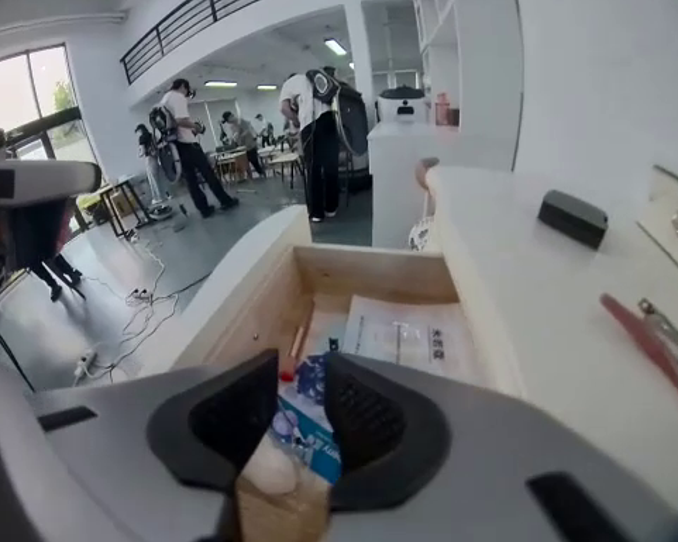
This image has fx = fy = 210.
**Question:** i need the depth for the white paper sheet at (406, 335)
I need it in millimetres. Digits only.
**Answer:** 236

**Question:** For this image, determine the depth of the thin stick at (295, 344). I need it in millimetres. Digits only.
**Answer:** 242

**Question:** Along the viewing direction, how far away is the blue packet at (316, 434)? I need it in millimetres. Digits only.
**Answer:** 169

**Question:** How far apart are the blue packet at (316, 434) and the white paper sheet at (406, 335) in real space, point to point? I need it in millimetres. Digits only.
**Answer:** 137

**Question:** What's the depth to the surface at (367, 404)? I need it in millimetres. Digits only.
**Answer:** 76

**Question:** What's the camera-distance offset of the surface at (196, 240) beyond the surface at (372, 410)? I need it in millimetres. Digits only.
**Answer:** 1783

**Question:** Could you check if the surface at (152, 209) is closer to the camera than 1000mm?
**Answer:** Nope

